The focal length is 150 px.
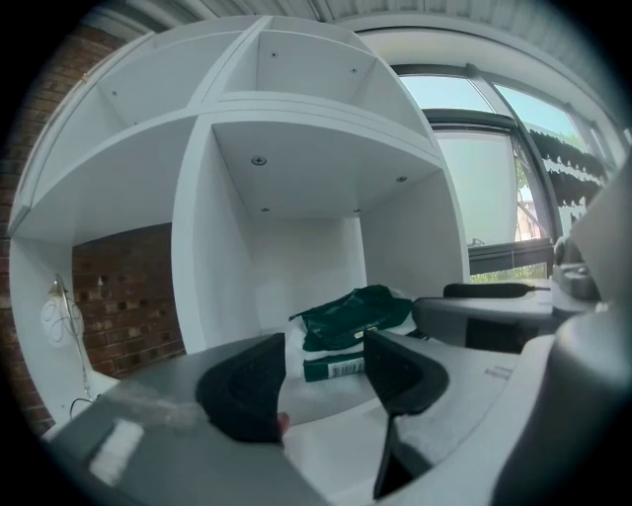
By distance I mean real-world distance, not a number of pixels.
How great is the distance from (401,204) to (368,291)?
0.507ft

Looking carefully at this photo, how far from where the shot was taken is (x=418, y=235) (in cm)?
20.2

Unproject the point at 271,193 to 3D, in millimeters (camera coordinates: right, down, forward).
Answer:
(-68, -87, 196)

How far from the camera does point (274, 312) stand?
0.961 ft

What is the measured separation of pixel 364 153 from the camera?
5.15 inches

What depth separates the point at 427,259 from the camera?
19.0 cm

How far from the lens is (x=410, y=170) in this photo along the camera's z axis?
157 millimetres

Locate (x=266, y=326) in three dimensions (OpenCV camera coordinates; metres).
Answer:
(-0.112, 0.151, 0.287)

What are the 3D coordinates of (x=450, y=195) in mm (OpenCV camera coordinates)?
(164, -75, 143)

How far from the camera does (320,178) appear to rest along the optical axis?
0.173m

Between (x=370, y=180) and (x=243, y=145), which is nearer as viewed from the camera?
(x=243, y=145)

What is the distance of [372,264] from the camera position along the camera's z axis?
321 millimetres

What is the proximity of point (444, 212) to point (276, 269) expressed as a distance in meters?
0.301

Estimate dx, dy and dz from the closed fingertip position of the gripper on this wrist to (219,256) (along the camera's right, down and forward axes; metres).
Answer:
(-0.091, -0.052, 0.001)

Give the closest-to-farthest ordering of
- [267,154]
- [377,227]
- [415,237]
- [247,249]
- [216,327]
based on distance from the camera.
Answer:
[216,327] → [267,154] → [415,237] → [247,249] → [377,227]

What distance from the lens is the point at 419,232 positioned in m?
0.200

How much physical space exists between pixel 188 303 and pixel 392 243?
289mm

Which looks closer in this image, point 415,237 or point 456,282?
point 456,282

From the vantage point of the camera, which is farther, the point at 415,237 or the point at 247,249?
the point at 247,249

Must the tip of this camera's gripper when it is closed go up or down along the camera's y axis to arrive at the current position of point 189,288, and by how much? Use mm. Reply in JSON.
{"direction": "up", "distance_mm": 35}

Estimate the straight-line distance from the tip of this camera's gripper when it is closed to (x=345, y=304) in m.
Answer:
0.106

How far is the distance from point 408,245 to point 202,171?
0.270 m

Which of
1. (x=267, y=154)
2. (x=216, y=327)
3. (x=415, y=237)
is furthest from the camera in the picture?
(x=415, y=237)

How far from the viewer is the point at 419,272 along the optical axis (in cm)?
20.5

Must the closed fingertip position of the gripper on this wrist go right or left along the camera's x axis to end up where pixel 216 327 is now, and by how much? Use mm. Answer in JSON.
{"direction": "left", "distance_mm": 80}

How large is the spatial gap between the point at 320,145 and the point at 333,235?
0.747ft

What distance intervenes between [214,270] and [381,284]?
292mm
